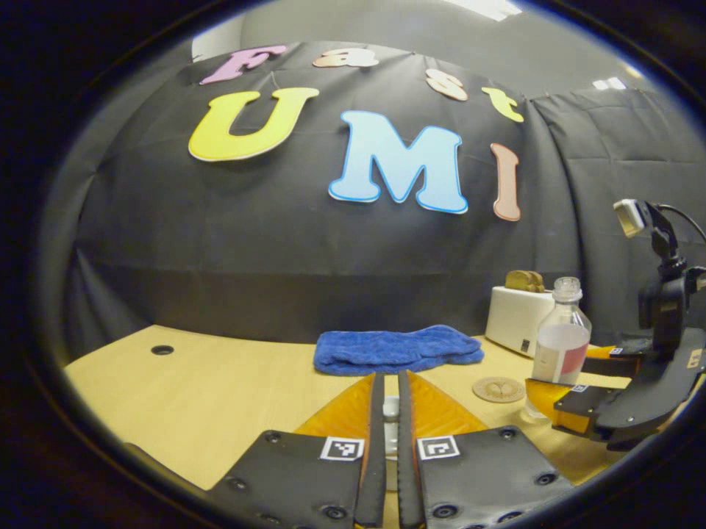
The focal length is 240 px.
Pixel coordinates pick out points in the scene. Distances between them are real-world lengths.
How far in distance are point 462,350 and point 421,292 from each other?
0.663 feet

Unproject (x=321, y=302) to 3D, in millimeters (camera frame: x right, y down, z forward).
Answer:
(-77, 100, 545)

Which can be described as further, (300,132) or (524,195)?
(524,195)

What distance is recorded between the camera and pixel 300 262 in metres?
0.54

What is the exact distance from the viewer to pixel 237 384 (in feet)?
1.01

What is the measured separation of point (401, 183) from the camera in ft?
1.84

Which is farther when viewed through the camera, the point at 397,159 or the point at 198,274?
the point at 397,159

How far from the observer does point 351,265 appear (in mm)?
550

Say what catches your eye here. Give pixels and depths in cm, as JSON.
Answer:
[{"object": "round coaster", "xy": [498, 389], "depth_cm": 27.7}, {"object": "bottle", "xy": [561, 339], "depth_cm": 15.1}]

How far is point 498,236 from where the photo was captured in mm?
601

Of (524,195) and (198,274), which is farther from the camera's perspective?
(524,195)

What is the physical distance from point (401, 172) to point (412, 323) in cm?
45.0

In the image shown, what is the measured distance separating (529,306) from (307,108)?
83.1 cm

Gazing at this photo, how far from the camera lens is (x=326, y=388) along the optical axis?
336 mm

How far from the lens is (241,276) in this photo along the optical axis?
524 mm

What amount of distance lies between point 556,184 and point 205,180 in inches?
44.94

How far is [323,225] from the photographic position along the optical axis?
0.54 meters

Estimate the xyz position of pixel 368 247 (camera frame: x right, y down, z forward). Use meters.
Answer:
(0.037, -0.045, 0.554)
